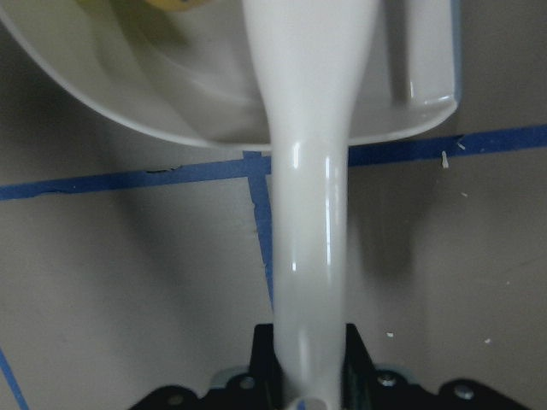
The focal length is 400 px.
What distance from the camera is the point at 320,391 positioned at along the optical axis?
0.126 meters

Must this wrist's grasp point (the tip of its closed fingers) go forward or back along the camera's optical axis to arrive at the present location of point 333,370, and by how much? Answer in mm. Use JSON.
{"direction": "back", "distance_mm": 33}

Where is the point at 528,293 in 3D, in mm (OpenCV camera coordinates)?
(126, 43, 196)

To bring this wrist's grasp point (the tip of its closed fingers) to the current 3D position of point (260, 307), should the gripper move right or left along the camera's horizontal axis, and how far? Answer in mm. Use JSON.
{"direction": "left", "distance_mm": 21}

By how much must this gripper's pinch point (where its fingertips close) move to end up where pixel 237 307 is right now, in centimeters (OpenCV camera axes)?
(-3.5, 0.4, 7.9)

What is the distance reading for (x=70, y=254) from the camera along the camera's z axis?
254 millimetres

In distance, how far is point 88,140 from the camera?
0.221 m

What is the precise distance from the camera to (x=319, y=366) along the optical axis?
0.126 metres

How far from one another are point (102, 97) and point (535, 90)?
17.8cm

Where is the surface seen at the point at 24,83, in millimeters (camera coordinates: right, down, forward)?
(-138, -68, 217)

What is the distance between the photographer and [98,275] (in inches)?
10.04

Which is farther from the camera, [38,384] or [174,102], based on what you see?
[38,384]

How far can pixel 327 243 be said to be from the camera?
0.403 ft

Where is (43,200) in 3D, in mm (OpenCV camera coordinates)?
(-142, -4, 243)

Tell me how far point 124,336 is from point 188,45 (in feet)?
0.635

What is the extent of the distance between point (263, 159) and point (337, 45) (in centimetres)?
9.2

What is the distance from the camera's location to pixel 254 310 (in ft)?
0.778

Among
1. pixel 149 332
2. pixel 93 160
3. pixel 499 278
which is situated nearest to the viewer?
pixel 499 278

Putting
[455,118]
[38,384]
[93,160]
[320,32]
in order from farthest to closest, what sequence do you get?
[38,384]
[93,160]
[455,118]
[320,32]

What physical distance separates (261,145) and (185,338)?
0.149 metres

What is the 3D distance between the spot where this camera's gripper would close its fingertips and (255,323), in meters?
0.085

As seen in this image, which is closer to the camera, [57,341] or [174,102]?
[174,102]

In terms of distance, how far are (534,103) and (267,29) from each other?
122mm

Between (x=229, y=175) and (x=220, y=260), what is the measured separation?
0.052m

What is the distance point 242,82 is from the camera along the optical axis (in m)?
0.188

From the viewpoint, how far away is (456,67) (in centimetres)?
16.8

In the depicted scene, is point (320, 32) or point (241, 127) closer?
point (320, 32)
